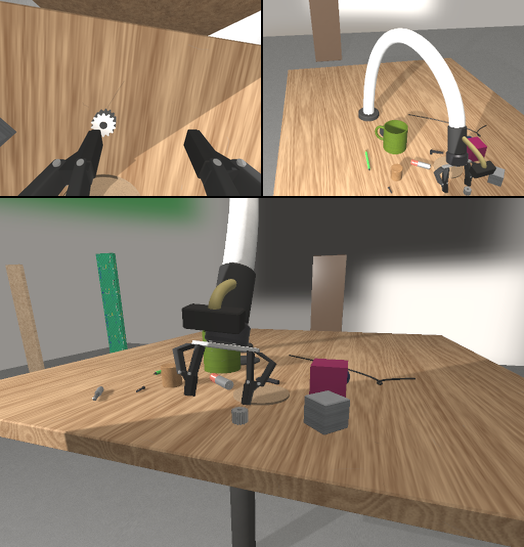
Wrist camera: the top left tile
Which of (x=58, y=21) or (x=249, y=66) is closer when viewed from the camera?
(x=58, y=21)

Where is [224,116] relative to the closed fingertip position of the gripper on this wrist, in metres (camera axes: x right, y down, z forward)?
(0.095, -0.014, 0.032)

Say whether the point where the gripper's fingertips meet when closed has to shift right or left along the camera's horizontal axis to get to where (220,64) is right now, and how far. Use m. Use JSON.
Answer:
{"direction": "right", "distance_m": 0.085}

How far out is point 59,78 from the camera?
0.406 ft

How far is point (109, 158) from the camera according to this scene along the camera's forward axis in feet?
0.462

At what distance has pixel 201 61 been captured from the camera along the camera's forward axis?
133mm

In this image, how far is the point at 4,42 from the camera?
0.115m

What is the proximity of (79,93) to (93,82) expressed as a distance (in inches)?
0.70

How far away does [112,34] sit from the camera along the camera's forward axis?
0.122m

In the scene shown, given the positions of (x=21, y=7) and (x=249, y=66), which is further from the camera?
(x=249, y=66)

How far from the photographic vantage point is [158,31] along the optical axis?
0.410ft

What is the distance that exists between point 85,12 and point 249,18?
3.915 feet

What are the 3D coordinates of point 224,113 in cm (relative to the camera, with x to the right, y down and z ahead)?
(10.7, 1.8, 14.5)

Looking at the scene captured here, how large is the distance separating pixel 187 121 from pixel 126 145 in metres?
0.073

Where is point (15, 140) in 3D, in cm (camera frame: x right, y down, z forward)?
(-11.7, 4.3, 12.9)

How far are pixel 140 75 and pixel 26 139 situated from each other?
13.2cm

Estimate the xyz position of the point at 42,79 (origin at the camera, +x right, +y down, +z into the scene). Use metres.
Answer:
(-0.085, -0.018, 0.123)

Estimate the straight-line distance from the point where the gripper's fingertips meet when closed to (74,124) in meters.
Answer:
0.073

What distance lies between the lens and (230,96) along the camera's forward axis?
142 mm

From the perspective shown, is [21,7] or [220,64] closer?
[21,7]

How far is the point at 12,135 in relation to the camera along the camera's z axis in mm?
123

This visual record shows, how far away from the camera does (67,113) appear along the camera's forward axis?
0.425ft

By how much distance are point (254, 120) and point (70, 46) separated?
0.217 m
